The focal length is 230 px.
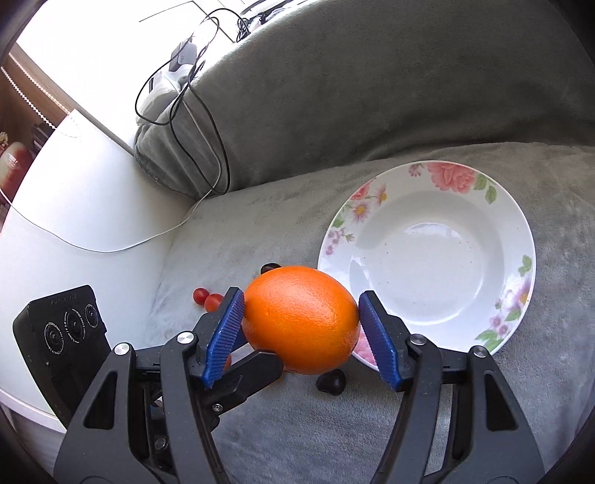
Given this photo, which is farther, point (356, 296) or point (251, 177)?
point (251, 177)

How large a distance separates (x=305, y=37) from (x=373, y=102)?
0.10m

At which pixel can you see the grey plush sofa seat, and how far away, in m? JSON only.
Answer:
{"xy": [260, 223], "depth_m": 0.315}

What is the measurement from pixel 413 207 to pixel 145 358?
218 mm

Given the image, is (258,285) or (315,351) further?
(258,285)

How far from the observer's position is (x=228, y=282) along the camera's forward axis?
0.30 metres

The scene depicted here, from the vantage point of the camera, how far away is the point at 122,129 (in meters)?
0.35

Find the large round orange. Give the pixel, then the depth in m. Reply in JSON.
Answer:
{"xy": [301, 320], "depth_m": 0.103}

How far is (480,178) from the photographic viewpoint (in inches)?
5.65

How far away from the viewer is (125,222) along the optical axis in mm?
375

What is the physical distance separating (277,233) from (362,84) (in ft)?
0.66

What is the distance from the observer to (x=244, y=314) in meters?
0.12

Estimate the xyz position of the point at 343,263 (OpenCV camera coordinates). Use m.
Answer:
(0.038, 0.025, 0.195)

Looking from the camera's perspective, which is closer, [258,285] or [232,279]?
[258,285]

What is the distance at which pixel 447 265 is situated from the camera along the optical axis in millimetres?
157

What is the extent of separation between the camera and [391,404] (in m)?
0.13

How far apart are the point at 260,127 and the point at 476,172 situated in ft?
0.85

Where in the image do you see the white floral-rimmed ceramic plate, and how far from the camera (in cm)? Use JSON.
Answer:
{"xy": [428, 261], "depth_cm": 16.9}

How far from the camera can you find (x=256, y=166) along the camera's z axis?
355 millimetres

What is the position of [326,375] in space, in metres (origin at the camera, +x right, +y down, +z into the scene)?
(0.022, 0.114, 0.159)
